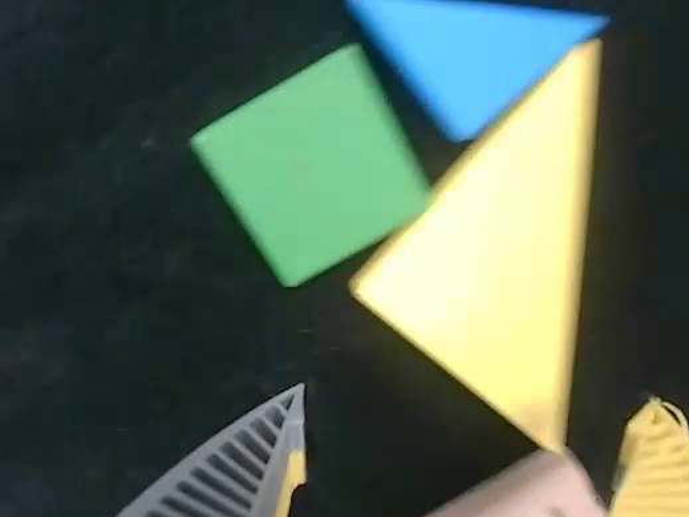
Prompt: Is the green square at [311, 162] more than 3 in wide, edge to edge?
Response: no

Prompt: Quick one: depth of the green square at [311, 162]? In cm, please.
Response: 12.1 cm

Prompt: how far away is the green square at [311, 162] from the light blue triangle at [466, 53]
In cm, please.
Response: 3.9 cm

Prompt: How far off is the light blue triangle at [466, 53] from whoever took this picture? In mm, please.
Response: 123 mm

